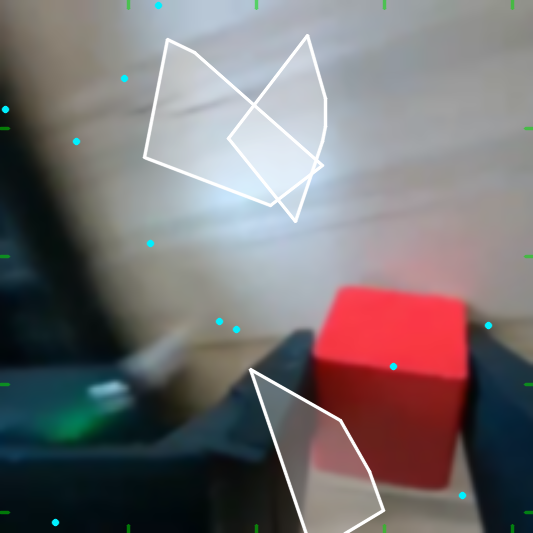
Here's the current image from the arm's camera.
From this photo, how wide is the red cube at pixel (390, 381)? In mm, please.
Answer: 27 millimeters
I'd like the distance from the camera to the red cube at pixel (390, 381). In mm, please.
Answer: 85 millimeters
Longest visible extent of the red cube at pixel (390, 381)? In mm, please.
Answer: 39 millimeters
